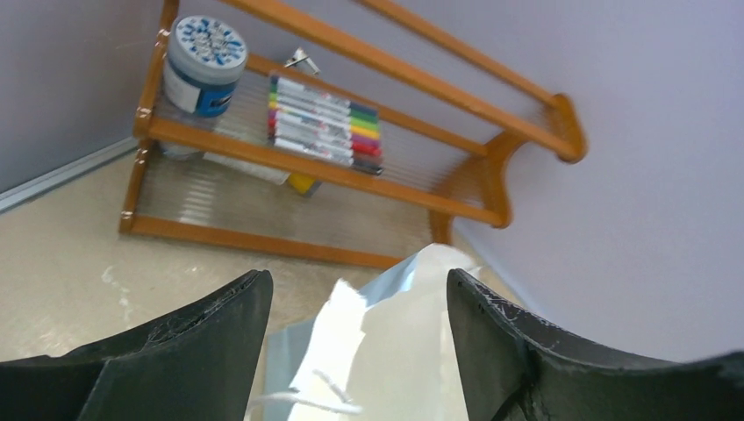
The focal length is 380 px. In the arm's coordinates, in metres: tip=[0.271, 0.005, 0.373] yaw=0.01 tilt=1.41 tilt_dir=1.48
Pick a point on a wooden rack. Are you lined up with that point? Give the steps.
Wooden rack: at (440, 199)
Spot straight below the gripper: (187, 379)
Offset right in the image ≈ 0.239 m
Offset up in the image ≈ 0.229 m
Image right, in the arm's axes = (cos(yaw), sin(yaw)) = (cos(0.01), sin(0.01)) = (1.000, 0.010)
Image up, in the arm's axes = (-sin(yaw), cos(yaw)) = (-0.010, 1.000)
Move = offset right × image right + offset up × image up = 0.239 × (1.000, 0.010) + 0.229 × (-0.010, 1.000) = (0.237, 0.231) m
New position = tip + move = (0.271, 0.005) + (0.237, 0.231) = (0.508, 0.236) m
Length of the move = √(0.237² + 0.231²) = 0.331 m
Lined up (within 0.02 m)? 0.331 ≥ 0.02, so no
